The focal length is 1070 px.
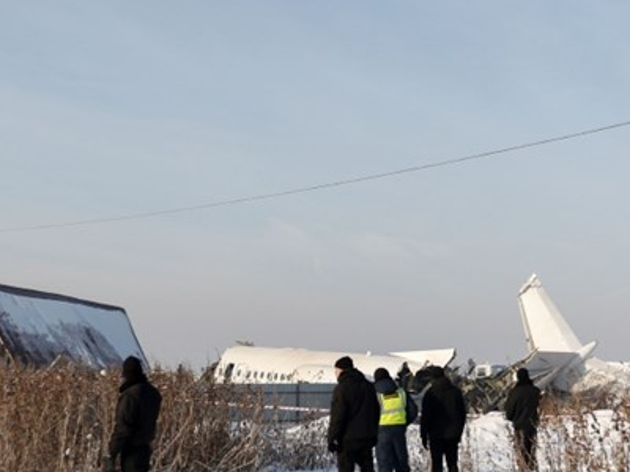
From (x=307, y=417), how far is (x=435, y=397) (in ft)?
18.0

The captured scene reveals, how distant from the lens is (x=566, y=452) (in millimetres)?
11600

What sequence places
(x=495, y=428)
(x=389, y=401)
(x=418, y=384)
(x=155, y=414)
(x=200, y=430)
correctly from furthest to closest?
(x=418, y=384)
(x=495, y=428)
(x=200, y=430)
(x=389, y=401)
(x=155, y=414)

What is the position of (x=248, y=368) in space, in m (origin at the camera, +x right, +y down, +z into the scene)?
(-2.36, 4.73, 38.24)

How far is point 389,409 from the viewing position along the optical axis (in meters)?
12.7

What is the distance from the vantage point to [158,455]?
14.6 metres

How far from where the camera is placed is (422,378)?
101 feet

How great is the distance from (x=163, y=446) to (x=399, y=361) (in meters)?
21.8

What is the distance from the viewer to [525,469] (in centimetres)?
1163

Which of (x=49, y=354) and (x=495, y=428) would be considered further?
(x=49, y=354)

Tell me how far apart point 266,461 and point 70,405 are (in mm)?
3358

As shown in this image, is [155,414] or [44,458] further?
[44,458]

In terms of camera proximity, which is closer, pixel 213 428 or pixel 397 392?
pixel 397 392

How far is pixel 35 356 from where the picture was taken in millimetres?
32049

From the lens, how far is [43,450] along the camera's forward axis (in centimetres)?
1416

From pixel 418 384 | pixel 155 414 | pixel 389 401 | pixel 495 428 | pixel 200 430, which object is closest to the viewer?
pixel 155 414

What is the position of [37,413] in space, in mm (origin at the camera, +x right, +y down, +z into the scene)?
(-3648, 2329, 14315)

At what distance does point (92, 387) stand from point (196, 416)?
156 centimetres

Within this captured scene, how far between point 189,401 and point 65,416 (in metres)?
1.73

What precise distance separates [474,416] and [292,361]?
8.06 m

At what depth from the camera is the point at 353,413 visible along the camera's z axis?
11.5 m

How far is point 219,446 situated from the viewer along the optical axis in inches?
612

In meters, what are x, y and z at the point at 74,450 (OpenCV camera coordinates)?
(-3.17, 2.84, 14.36)
